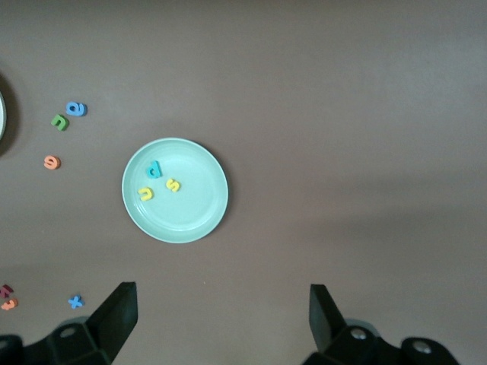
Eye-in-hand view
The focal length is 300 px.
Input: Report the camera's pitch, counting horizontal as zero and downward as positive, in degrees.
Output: 80°
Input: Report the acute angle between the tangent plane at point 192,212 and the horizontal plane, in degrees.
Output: 2°
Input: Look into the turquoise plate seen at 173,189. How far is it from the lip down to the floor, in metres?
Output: 0.019m
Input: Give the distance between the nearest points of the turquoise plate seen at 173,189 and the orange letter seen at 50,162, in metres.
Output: 0.133m
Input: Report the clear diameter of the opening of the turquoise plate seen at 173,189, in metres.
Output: 0.188m
